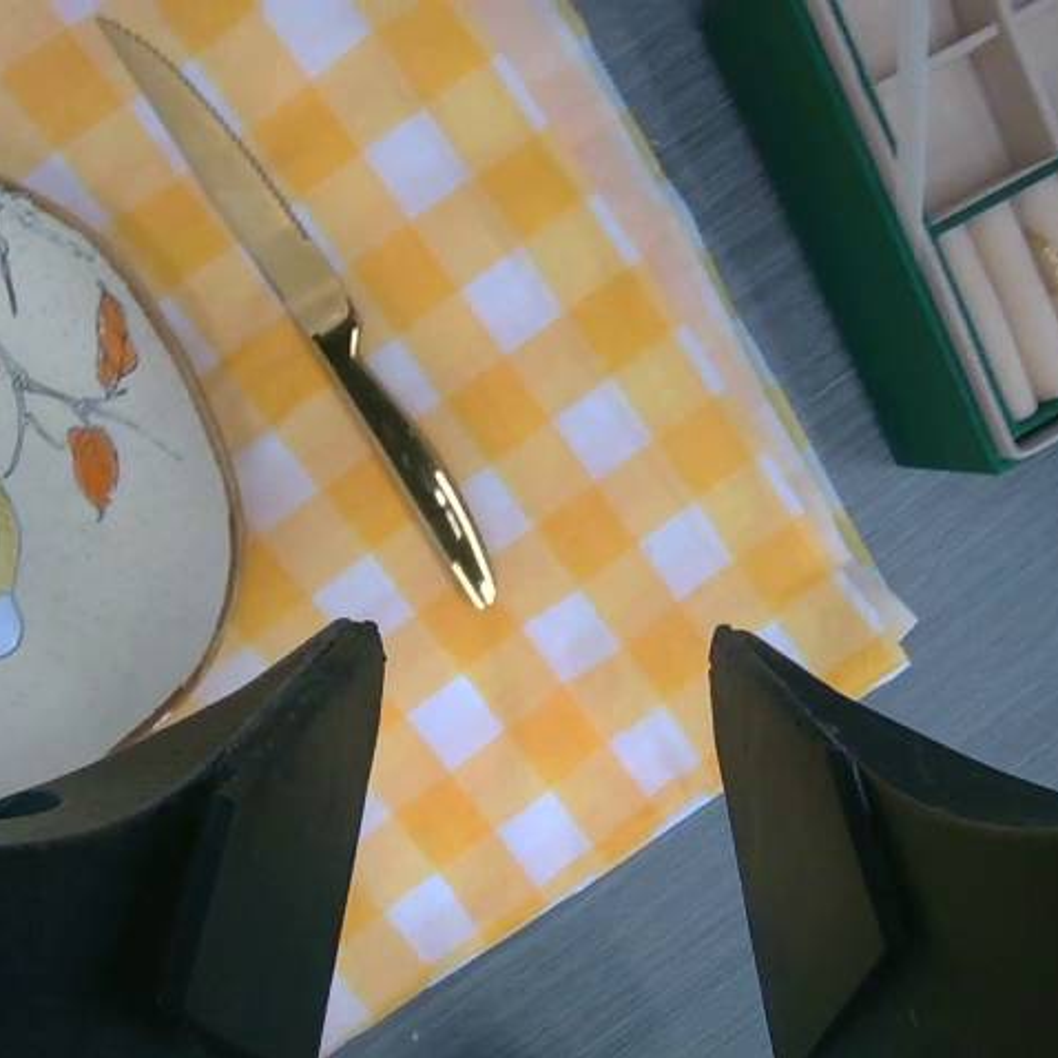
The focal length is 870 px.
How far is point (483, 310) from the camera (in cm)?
28.7
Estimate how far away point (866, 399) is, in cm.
31.5
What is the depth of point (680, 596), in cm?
30.8
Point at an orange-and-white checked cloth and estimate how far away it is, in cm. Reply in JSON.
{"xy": [454, 149], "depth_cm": 27.8}
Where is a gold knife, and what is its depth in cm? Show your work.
Location: (222, 164)
Opposite edges: (147, 42), (493, 575)
Size in pixels = √((493 − 147)² + (575 − 42)²) = 635 px
Actual size ≈ 19.7 cm
Distance = focal length × actual size / size in pixels = 870 × 19.7 / 635 = 27.0 cm
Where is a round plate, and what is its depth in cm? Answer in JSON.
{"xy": [45, 525], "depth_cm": 27.0}
